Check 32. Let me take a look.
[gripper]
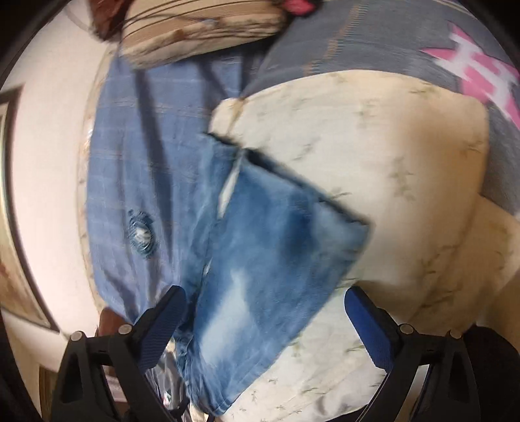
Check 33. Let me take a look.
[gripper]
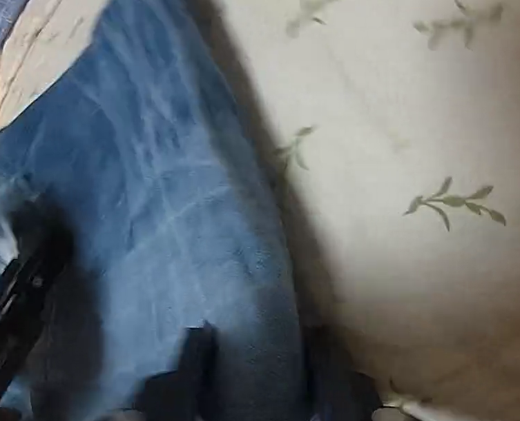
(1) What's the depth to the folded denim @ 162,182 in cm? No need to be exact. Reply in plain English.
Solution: Measured from the camera, the folded denim @ 162,182 is 14 centimetres away.
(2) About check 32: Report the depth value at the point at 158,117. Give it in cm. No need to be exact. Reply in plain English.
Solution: The camera is separated from the point at 158,117 by 40 centimetres.
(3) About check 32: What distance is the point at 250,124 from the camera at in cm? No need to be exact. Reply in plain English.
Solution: The camera is separated from the point at 250,124 by 23 centimetres.
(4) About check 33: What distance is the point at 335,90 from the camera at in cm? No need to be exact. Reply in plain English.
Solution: By my estimate, the point at 335,90 is 12 centimetres from the camera.
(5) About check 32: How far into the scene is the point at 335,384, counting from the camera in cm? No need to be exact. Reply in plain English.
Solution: Relative to the camera, the point at 335,384 sits at a depth of 10 centimetres.
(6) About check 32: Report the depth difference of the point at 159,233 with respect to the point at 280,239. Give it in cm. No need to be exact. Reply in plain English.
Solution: The distance from the camera to the point at 159,233 minus the distance to the point at 280,239 comes out to 38 centimetres.
